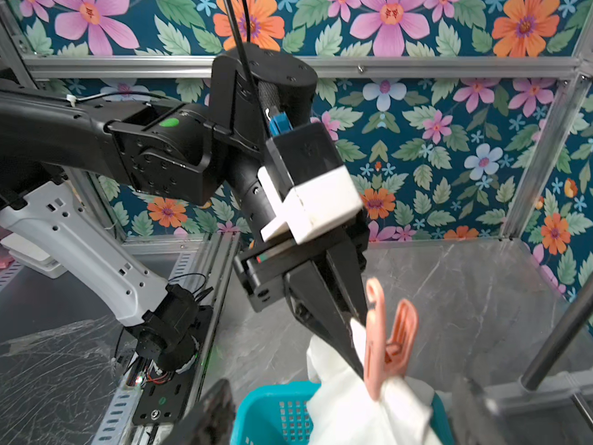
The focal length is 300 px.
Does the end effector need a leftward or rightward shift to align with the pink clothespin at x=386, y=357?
right

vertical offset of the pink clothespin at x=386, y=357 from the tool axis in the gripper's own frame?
down: 4.4 cm

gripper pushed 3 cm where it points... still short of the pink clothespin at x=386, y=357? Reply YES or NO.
YES

